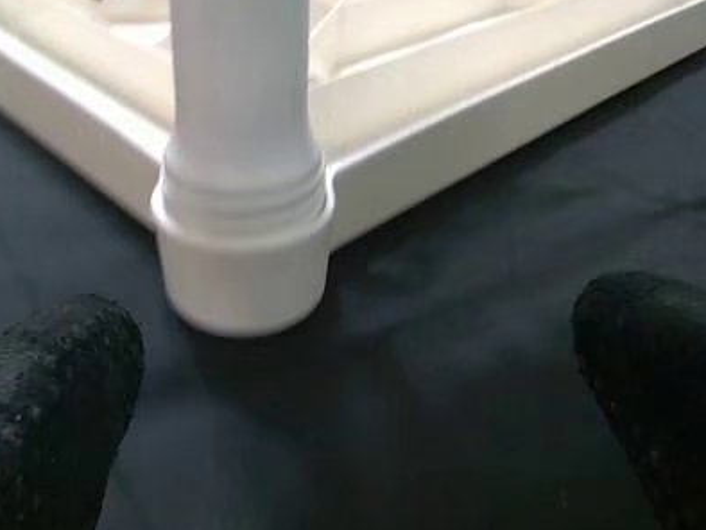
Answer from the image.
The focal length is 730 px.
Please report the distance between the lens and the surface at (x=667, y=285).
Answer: about 3.6 in
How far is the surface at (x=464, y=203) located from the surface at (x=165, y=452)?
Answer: about 6.2 in
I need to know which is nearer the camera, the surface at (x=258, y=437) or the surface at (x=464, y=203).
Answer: the surface at (x=258, y=437)
